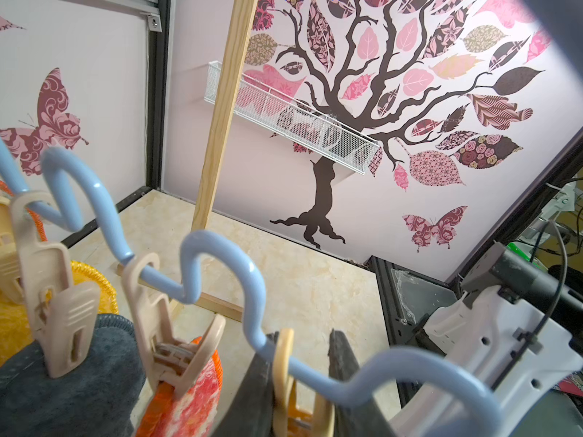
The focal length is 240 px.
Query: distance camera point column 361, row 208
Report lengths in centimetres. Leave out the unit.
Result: 74.6
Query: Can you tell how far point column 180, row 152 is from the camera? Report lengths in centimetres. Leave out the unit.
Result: 74.5
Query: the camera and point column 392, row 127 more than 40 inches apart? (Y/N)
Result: N
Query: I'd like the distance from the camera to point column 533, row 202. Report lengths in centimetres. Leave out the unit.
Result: 63.7
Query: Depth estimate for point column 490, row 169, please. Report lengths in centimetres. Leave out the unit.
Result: 63.1
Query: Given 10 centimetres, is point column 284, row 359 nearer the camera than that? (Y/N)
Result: Y
